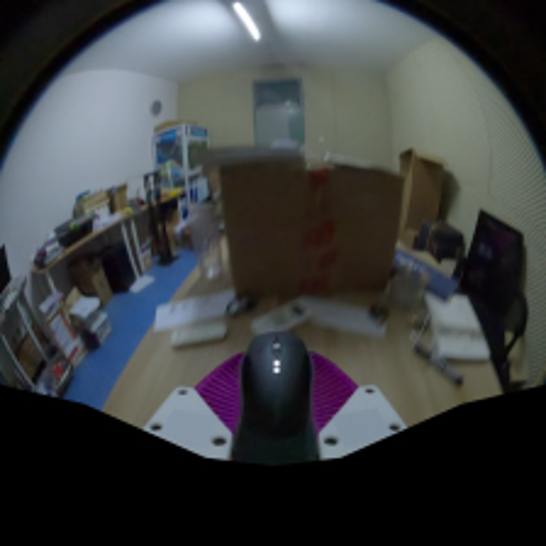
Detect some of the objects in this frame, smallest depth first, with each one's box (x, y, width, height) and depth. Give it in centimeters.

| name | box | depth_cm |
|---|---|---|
| white power strip | [171, 322, 56, 27] | 40.3 |
| brown cardboard box | [219, 158, 183, 139] | 43.5 |
| white power strip | [251, 300, 61, 34] | 44.2 |
| blue box | [392, 249, 66, 51] | 46.7 |
| white paper sheet | [154, 288, 80, 44] | 46.8 |
| clear plastic cup | [190, 202, 32, 78] | 52.0 |
| brown cardboard box | [400, 149, 44, 83] | 145.9 |
| brown cardboard box | [110, 183, 19, 31] | 184.2 |

